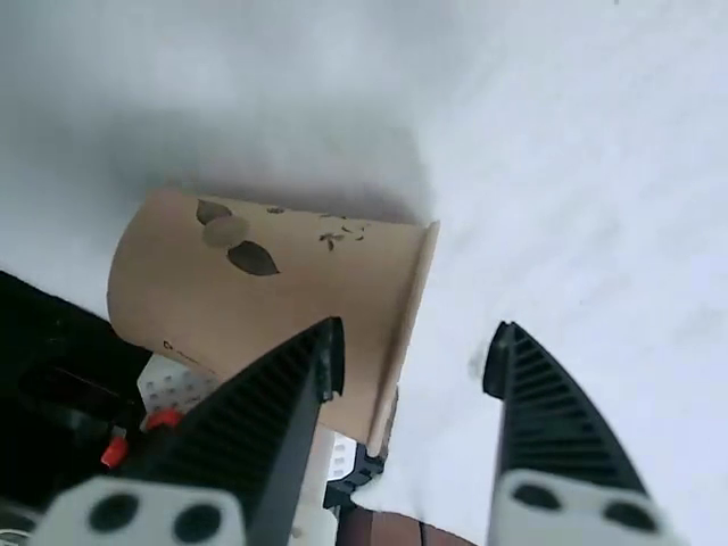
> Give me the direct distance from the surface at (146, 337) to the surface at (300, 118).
Approx. 3.4 inches.
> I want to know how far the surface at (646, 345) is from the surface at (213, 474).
Approx. 7.1 inches.
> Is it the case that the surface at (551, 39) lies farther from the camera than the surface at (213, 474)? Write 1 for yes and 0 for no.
1
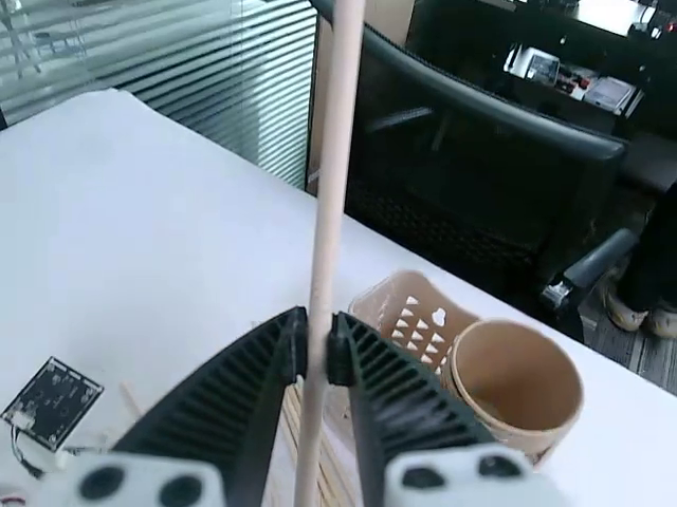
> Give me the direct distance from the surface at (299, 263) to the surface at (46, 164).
Approx. 13.4 inches.
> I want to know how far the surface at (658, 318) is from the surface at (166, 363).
Approx. 60.8 inches.
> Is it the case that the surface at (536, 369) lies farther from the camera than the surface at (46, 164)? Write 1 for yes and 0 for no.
0
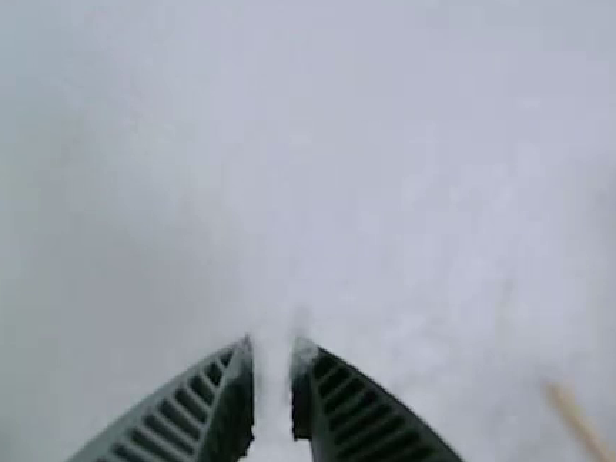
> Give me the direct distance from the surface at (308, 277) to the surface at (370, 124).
Approx. 2.9 inches.
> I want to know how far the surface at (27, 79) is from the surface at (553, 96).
Approx. 8.8 inches.
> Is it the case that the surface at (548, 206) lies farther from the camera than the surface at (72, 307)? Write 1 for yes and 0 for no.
1
